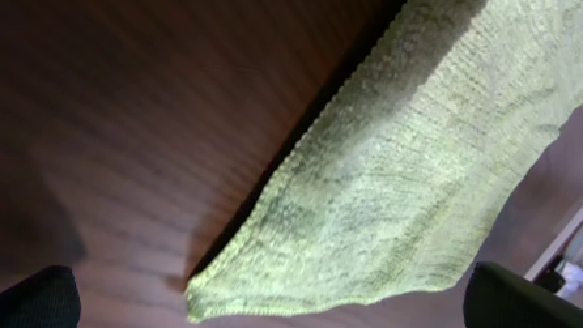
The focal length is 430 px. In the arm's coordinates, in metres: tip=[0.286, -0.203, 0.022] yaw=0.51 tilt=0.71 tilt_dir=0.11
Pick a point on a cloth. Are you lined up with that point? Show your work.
Cloth: at (540, 9)
Spot straight below the gripper: (184, 194)
Error right in the image ≈ 0.178 m
Error up in the image ≈ 0.008 m
Image right, in the arm's axes = (cos(yaw), sin(yaw)) = (cos(0.51), sin(0.51)) = (0.873, 0.488)
Image up, in the arm's axes = (-sin(yaw), cos(yaw)) = (-0.488, 0.873)
Move = error right × image right + error up × image up = 0.178 × (0.873, 0.488) + 0.008 × (-0.488, 0.873) = (0.151, 0.094) m
Target = tip + move = (0.286, -0.203) + (0.151, 0.094) = (0.437, -0.109) m
Distance to move = √(0.151² + 0.094²) = 0.178 m
Lined up (within 0.02 m)? 0.178 ≥ 0.02, so no
